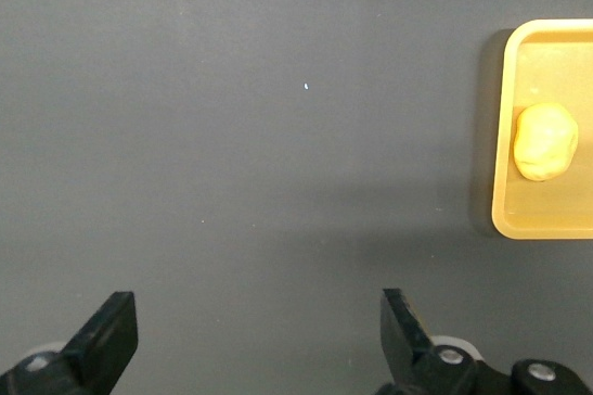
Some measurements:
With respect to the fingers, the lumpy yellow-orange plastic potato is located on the right.
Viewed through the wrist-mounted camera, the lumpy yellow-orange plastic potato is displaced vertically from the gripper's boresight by 0.058 meters up.
